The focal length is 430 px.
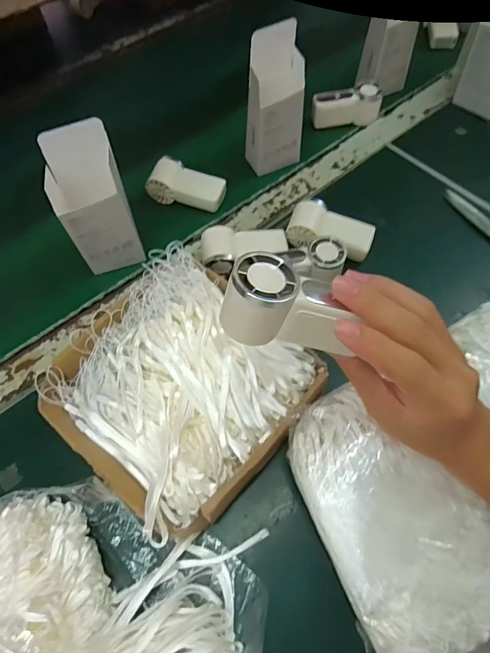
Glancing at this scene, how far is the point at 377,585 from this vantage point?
0.310 metres

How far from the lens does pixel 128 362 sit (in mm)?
399

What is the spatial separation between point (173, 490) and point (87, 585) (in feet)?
0.291

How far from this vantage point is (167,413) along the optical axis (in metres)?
0.375

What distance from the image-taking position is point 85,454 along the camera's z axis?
362 mm

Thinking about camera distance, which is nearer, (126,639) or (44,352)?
(126,639)

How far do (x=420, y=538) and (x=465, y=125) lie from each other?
0.534 meters

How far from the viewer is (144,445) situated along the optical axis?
0.371 m

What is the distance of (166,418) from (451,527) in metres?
0.239

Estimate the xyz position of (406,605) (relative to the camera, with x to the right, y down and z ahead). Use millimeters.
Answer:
(115, 198, 304)

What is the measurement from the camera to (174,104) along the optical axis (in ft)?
2.892

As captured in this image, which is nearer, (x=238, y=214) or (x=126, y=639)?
(x=126, y=639)

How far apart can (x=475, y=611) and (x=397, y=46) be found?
62.9 centimetres

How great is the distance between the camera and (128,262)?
1.582 ft

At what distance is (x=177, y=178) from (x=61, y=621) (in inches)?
17.75

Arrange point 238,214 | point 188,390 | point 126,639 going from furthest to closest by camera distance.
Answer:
point 238,214
point 188,390
point 126,639

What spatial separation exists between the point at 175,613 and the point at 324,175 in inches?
19.31

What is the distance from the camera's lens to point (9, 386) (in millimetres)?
425

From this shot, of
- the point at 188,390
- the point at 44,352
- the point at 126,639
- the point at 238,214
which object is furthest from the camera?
the point at 238,214

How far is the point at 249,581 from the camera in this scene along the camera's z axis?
1.114 ft

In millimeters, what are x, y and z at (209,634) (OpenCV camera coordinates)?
(-26, 223, 310)

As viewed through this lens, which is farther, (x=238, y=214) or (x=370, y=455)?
(x=238, y=214)

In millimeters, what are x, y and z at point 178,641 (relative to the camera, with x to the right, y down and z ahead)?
(-46, 219, 298)
